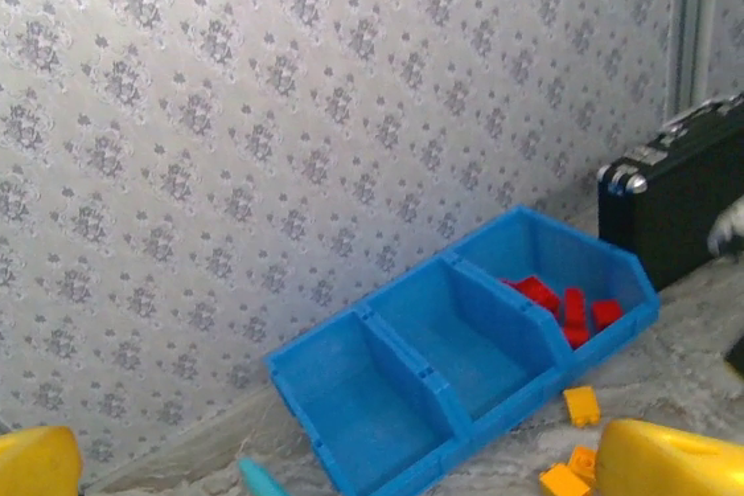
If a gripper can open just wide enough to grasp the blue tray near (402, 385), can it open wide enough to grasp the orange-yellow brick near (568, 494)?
yes
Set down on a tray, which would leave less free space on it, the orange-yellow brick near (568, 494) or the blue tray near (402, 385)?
the blue tray
